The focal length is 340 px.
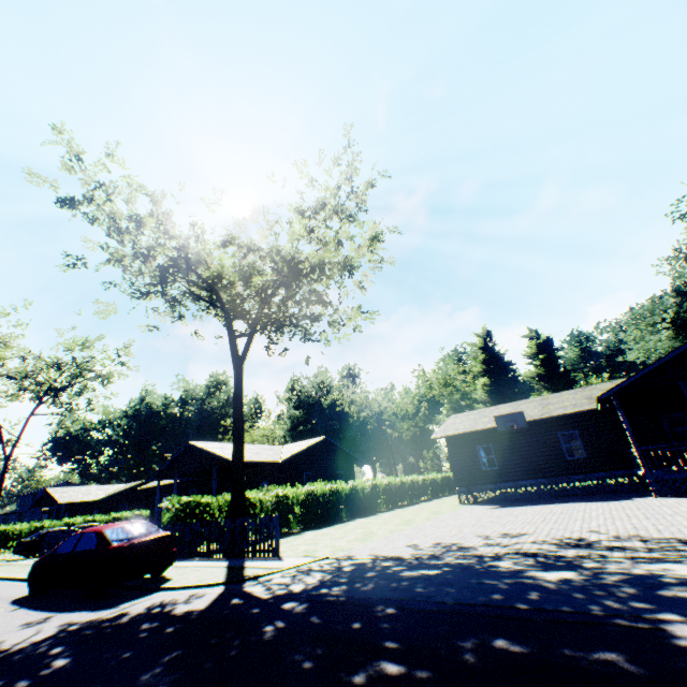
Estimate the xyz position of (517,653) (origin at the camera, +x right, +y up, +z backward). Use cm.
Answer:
(184, -326, -362)

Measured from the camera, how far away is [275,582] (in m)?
7.89

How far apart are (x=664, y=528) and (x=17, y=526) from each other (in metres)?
52.2

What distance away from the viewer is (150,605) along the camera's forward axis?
7242 mm

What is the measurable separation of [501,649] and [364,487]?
24330 millimetres

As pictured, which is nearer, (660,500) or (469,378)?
(660,500)

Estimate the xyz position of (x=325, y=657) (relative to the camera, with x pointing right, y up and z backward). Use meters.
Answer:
(-0.21, -3.70, -4.05)

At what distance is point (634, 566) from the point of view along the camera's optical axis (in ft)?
19.4

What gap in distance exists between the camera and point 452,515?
56.9ft

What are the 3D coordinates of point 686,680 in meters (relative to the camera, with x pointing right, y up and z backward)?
(2.86, -2.81, -2.87)

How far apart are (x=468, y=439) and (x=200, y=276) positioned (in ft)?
69.0

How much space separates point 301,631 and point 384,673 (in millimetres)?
1816

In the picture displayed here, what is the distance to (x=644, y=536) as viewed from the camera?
815 centimetres

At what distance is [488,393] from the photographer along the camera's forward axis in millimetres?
53938

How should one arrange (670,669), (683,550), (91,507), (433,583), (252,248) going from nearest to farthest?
(670,669), (433,583), (683,550), (252,248), (91,507)

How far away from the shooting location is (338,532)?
1602 centimetres

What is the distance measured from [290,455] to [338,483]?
570cm

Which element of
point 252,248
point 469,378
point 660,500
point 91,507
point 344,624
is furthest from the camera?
point 469,378

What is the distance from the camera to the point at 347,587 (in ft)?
22.1

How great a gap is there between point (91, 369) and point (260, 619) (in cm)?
4390

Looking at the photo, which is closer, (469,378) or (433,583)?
(433,583)

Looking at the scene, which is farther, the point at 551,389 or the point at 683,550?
the point at 551,389

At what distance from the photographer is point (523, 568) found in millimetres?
6559
